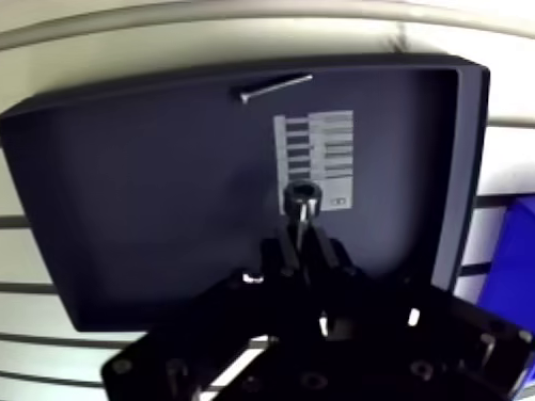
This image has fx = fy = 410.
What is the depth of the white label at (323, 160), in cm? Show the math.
True size ≈ 3.6 cm
Edge pixels: (276, 163), (352, 159)
Size in the image = √((352 - 276)² + (163 - 159)²) = 76 px
Distance = focal length × true size / size in the image = 410 × 3.6 / 76 = 19.4 cm
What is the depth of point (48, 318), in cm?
24.9
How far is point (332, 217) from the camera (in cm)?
20.0
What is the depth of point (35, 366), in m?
0.277
